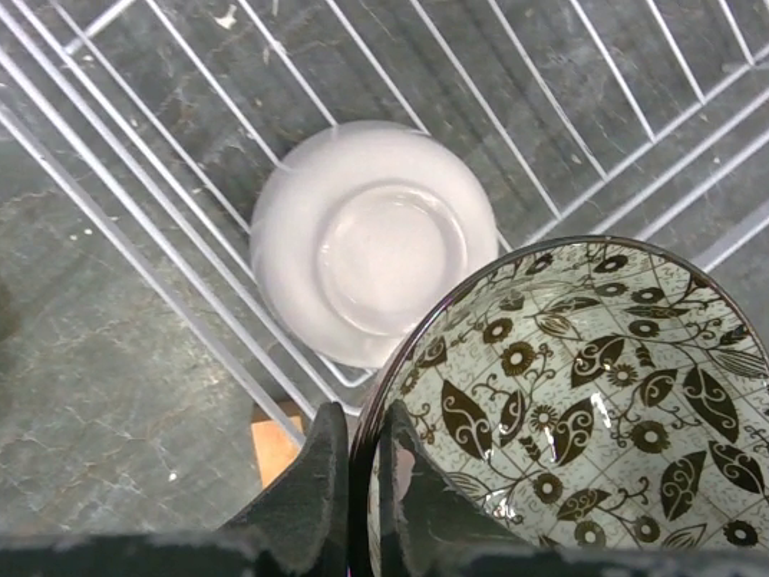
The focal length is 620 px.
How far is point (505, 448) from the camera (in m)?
0.183
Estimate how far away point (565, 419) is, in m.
0.185
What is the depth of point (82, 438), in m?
0.317
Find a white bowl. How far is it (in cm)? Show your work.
Pixel: (372, 217)
Endpoints: (277, 315), (448, 151)
Size in the image = sqrt((448 - 277)**2 + (315 - 151)**2) = 237 px
Actual size ~ 9.5 cm
Depth = focal length * actual size / size in the image = 620 * 9.5 / 237 = 24.9 cm
